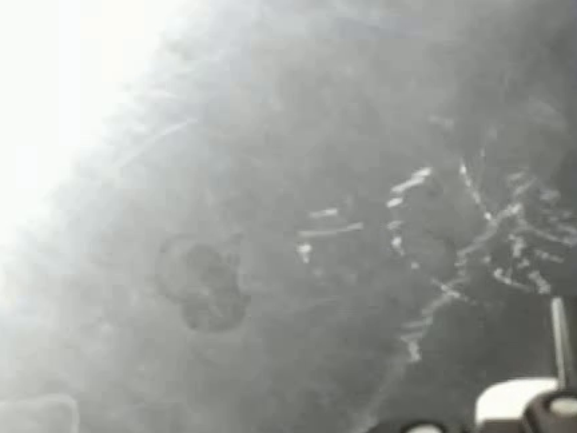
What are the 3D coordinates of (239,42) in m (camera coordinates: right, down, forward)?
(-0.009, -0.035, 0.203)

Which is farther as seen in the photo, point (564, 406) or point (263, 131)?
point (263, 131)

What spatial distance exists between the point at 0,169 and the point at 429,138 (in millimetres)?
92

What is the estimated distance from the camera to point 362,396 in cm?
23.1

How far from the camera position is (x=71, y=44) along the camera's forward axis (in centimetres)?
21.2

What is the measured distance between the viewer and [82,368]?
9.58 inches

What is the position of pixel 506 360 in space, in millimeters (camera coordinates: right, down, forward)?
(50, 33, 219)

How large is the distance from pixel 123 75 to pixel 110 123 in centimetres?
1.1

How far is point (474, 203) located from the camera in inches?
8.08

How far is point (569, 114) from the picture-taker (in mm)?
193

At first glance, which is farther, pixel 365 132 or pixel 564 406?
pixel 365 132

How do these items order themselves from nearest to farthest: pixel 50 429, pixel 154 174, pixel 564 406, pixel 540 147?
pixel 564 406, pixel 540 147, pixel 154 174, pixel 50 429

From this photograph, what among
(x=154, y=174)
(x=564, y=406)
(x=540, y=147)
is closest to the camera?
(x=564, y=406)

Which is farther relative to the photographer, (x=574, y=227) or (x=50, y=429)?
(x=50, y=429)

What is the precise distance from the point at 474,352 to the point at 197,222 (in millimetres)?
68

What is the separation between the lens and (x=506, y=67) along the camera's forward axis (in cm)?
19.2

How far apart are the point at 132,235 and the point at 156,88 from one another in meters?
0.035

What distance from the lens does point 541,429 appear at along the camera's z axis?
11.5 centimetres

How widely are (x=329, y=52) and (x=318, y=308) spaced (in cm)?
5.9

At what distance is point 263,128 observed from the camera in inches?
8.25

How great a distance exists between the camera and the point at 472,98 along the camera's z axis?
196mm

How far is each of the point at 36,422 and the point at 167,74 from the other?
0.096m

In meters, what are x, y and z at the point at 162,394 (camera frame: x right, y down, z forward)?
(-0.029, 0.042, 0.242)
